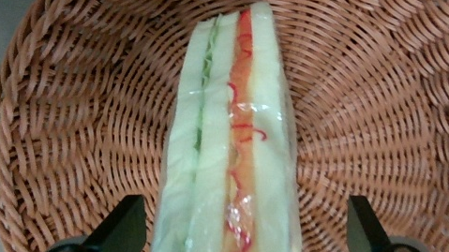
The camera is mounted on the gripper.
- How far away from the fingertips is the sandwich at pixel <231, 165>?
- 3.4 centimeters.
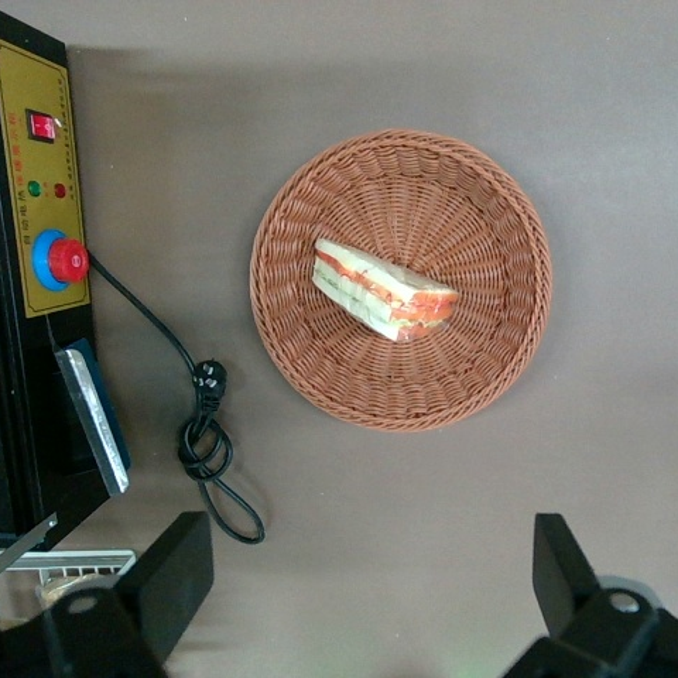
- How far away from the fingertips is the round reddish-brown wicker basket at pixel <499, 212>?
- 42.4 centimeters.
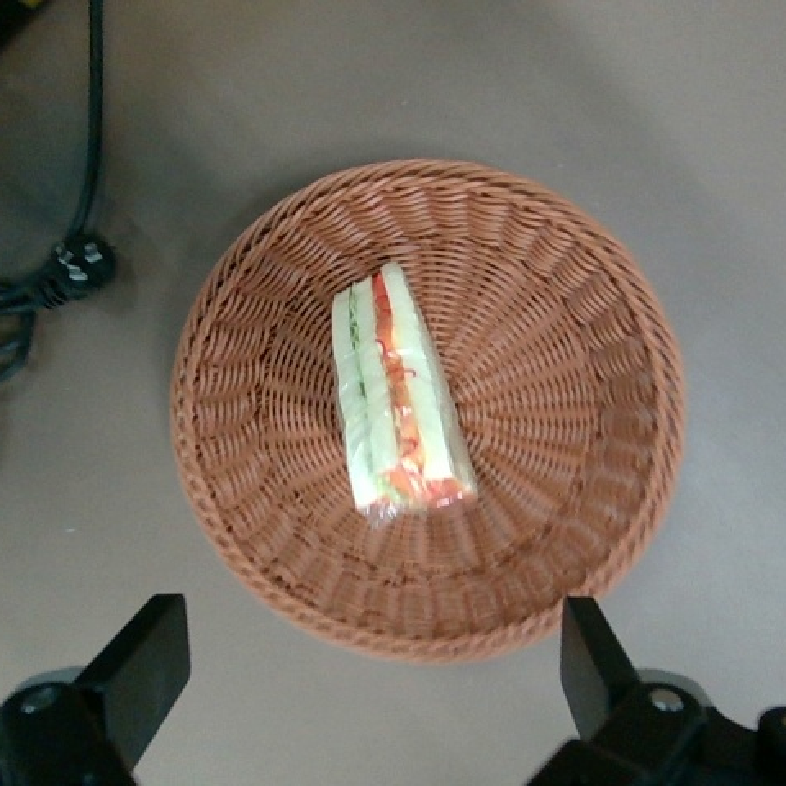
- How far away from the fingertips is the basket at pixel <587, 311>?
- 26.2 centimeters.
